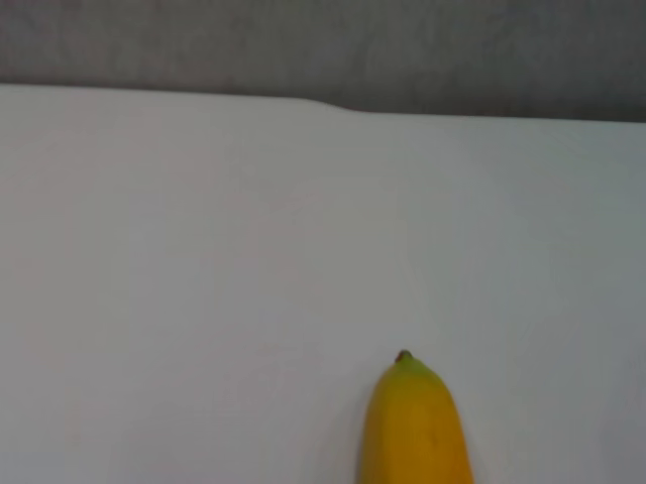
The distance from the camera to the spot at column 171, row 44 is 46 centimeters.
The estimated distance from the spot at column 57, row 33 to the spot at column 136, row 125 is 9 centimeters.
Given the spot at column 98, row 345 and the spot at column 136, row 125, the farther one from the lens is the spot at column 136, row 125.
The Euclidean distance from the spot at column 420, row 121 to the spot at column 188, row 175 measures 20 centimeters.
